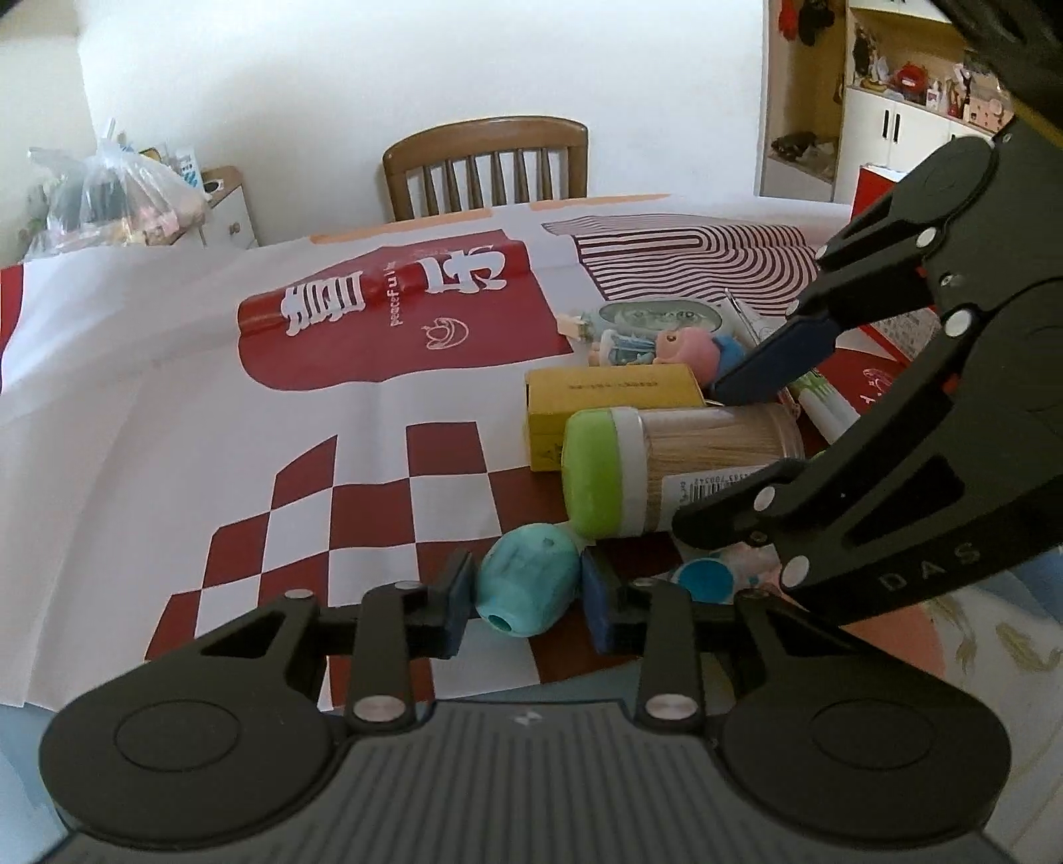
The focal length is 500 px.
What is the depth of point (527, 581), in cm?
13.9
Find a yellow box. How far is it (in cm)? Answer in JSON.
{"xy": [614, 385], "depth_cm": 19.4}
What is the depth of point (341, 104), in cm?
81.1
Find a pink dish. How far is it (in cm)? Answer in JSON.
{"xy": [891, 625], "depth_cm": 13.6}
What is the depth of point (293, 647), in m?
0.071
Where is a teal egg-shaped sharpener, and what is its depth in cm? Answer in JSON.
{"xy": [527, 588], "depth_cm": 13.9}
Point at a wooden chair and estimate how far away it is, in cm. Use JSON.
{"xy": [484, 135], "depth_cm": 90.6}
